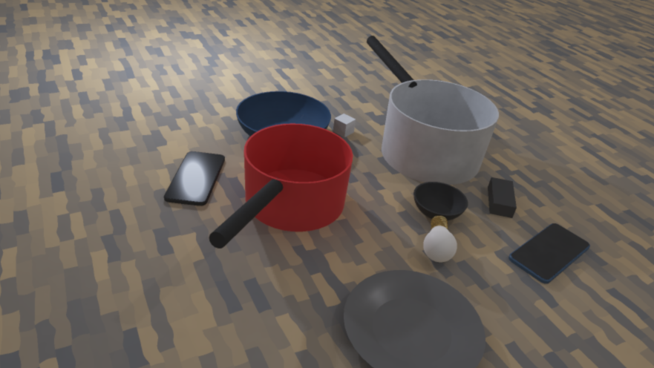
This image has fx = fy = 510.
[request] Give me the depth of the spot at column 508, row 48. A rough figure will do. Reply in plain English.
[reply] The depth of the spot at column 508, row 48 is 154 cm.
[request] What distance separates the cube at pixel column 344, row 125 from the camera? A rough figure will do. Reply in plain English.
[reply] The cube at pixel column 344, row 125 lies at roughly 101 cm from the camera.
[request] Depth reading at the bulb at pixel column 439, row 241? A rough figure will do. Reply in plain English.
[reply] Relative to the camera, the bulb at pixel column 439, row 241 sits at a depth of 73 cm.
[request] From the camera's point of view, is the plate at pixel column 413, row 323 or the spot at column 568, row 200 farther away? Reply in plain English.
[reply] Between the spot at column 568, row 200 and the plate at pixel column 413, row 323, the more distant from the lens is the spot at column 568, row 200.
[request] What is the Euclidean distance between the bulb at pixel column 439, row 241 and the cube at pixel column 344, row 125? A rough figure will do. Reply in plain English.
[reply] A string stretched from the bulb at pixel column 439, row 241 to the cube at pixel column 344, row 125 would measure 37 cm.
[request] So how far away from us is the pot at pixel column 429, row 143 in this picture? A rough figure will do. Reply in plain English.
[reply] The picture puts the pot at pixel column 429, row 143 at a depth of 87 cm.
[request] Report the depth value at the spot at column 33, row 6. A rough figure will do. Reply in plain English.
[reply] In camera coordinates, the spot at column 33, row 6 has a depth of 144 cm.
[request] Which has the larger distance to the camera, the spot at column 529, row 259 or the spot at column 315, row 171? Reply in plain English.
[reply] Of the spot at column 529, row 259 and the spot at column 315, row 171, the one sitting further away is the spot at column 315, row 171.
